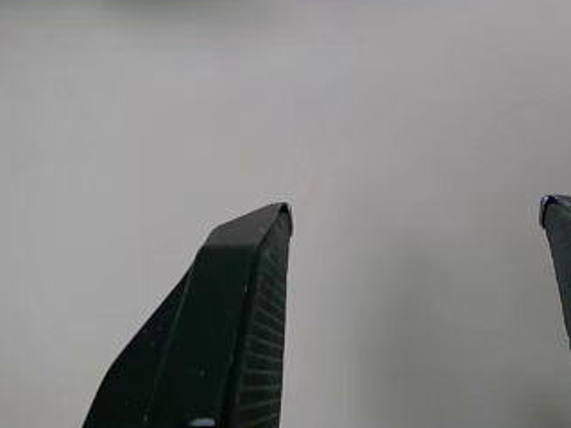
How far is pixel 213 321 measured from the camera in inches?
2.80

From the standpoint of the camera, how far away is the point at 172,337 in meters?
0.071

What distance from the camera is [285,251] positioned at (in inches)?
3.73

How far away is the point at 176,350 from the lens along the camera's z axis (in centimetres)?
6.9

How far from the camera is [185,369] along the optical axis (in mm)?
67

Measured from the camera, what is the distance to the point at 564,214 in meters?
0.092

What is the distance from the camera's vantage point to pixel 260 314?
75 millimetres

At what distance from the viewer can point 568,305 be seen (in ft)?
0.304
